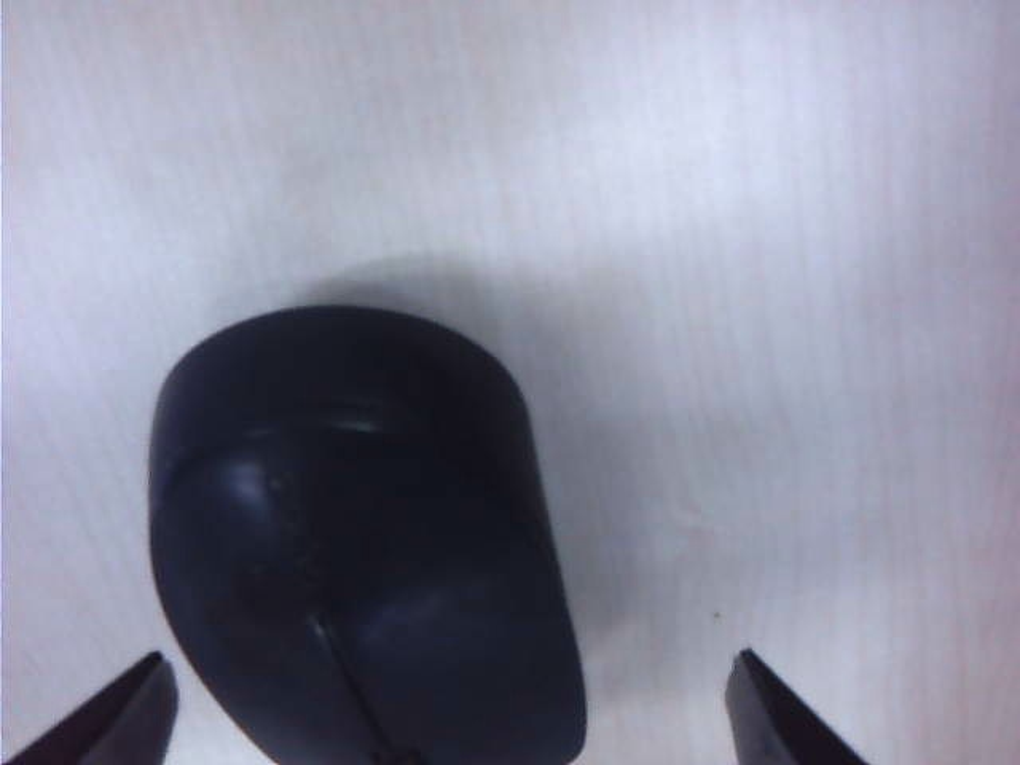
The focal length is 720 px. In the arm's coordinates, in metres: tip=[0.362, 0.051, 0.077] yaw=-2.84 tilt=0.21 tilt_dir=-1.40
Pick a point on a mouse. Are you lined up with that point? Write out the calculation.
Mouse: at (359, 536)
Going straight down, the gripper lands at: (456, 617)
Error right in the image ~ -0.012 m
Error up in the image ~ 0.014 m
Image right, in the arm's axes = (cos(yaw), sin(yaw)) = (cos(-2.84), sin(-2.84)) = (-0.955, -0.297)
Image up, in the arm's axes = (-sin(yaw), cos(yaw)) = (0.297, -0.955)
Move = error right * image right + error up * image up = -0.012 * (-0.955, -0.297) + 0.014 * (0.297, -0.955) = (0.016, -0.010) m
New position = tip + move = (0.362, 0.051) + (0.016, -0.010) = (0.378, 0.041) m
Length of the move = sqrt(0.016**2 + (-0.010)**2) = 0.019 m
Lined up (within 0.02 m)? 0.019 < 0.02, so yes
